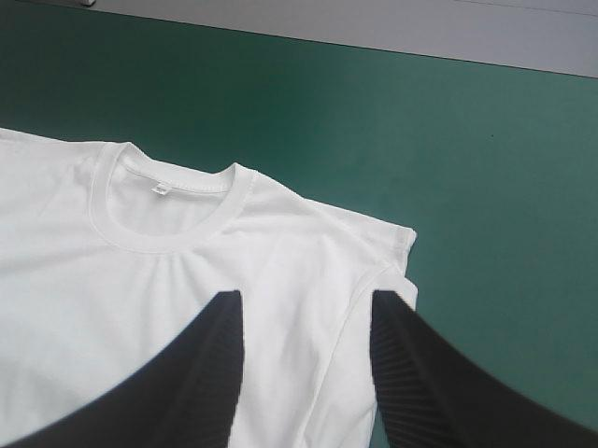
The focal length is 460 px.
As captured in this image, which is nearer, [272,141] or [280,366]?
[280,366]

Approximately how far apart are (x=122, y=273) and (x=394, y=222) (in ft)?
0.91

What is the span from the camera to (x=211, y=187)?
0.52 meters

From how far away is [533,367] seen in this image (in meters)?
0.39

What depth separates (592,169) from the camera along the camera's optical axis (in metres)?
0.52

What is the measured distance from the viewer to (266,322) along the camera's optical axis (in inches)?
16.40

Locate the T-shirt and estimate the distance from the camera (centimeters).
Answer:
(141,299), 43.5 centimeters

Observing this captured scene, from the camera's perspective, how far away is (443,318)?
0.41 meters

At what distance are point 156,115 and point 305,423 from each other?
420 millimetres

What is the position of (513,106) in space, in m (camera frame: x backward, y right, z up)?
(-0.588, 0.273, 0.121)

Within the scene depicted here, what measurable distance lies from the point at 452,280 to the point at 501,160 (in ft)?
0.58

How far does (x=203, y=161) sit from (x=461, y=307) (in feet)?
1.06

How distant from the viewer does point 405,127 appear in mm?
572

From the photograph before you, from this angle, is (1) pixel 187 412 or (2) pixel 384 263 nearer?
(1) pixel 187 412

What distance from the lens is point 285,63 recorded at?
0.66 meters

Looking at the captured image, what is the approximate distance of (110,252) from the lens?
469mm

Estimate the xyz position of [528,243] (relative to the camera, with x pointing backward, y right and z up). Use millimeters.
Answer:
(-462, 229, -40)
